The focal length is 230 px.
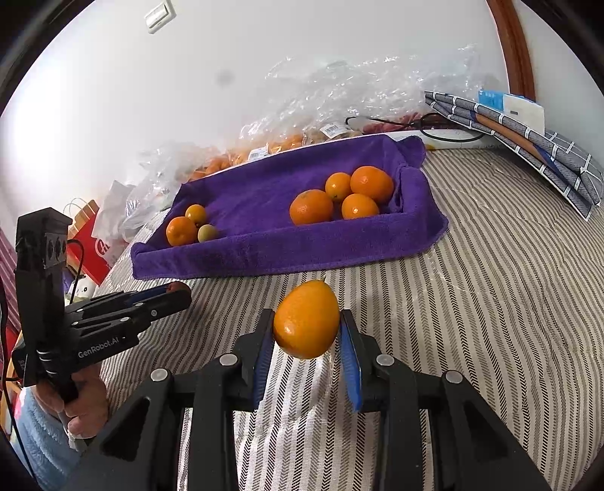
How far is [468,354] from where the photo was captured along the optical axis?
0.102 metres

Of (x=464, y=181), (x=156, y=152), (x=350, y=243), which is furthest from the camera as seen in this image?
(x=156, y=152)

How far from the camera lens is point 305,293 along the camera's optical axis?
0.114m

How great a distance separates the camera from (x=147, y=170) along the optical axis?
36.1cm

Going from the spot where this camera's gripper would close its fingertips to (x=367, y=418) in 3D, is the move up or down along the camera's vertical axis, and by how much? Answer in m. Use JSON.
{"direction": "down", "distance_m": 0.048}

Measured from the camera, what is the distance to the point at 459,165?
0.803 ft

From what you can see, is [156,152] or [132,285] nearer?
[132,285]

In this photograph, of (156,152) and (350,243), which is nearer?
(350,243)

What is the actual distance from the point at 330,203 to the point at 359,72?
13.10 inches

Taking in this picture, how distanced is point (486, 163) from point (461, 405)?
329mm

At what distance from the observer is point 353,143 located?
0.980 feet

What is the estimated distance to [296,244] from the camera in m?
0.179

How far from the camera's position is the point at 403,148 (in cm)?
27.2

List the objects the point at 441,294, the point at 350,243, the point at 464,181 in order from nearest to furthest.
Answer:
1. the point at 441,294
2. the point at 350,243
3. the point at 464,181

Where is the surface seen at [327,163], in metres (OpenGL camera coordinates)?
(0.030, 0.136, -0.318)

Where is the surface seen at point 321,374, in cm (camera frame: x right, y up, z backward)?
(0.9, -7.0, -12.6)

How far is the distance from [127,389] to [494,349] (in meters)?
0.294

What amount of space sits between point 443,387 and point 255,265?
17.1 cm

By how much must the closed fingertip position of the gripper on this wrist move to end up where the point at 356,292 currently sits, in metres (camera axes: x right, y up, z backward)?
(0.035, 0.011, -0.033)

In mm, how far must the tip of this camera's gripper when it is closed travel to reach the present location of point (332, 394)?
45

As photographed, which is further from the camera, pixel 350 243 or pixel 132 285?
pixel 132 285

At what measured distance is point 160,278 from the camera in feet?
0.857

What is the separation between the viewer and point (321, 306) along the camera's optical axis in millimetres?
108

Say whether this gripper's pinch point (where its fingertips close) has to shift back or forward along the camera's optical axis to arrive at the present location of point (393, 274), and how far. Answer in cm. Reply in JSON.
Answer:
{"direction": "forward", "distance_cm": 3.5}

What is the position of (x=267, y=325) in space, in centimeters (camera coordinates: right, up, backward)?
(-1.8, -3.2, -10.4)

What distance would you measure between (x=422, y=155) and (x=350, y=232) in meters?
0.196

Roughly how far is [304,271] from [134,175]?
2.469 ft
